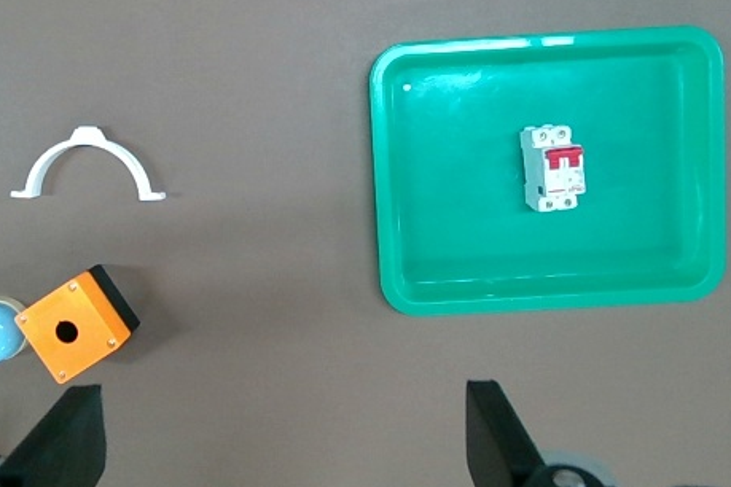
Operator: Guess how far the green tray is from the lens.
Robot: About 23.7 in.
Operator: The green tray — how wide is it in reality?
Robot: roughly 13.1 in
